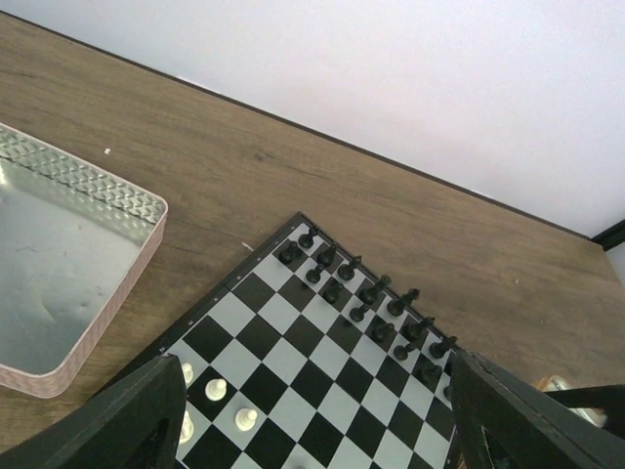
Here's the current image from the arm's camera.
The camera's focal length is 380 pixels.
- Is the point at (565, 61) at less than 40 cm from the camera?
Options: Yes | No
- No
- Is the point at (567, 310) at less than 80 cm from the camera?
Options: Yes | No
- Yes
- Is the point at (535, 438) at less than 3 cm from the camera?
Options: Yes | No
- No
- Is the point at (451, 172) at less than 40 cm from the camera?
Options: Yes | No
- No
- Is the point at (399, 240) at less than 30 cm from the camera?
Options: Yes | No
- No
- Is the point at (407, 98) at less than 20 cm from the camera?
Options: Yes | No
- No
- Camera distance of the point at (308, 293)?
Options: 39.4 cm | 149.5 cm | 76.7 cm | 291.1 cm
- 39.4 cm
